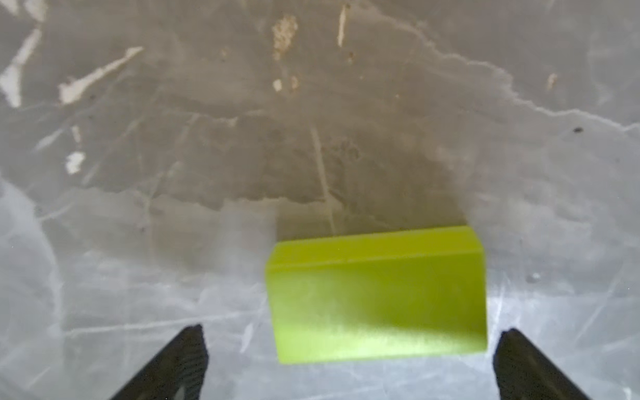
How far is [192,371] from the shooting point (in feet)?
0.342

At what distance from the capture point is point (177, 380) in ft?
0.318

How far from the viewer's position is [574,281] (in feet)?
0.351

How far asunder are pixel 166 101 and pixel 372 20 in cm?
6.4

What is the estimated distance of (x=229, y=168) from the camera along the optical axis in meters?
0.109

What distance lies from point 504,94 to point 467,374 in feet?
0.288

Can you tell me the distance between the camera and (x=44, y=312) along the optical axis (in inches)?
5.31

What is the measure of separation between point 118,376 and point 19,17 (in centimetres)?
11.6

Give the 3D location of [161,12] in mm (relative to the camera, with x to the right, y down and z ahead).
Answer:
(-44, -50, 96)

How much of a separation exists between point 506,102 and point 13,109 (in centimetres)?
14.7

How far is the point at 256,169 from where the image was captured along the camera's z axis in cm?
10.8

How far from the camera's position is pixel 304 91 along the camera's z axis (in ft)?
0.321

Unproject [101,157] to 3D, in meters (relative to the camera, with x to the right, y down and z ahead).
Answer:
(-0.068, -0.013, 0.113)

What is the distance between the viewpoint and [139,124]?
10.8cm

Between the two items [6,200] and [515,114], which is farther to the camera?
[6,200]

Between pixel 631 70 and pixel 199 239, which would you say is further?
pixel 199 239

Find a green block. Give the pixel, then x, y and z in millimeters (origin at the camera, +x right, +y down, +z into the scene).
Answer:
[376, 297], at (16, 25, 100)
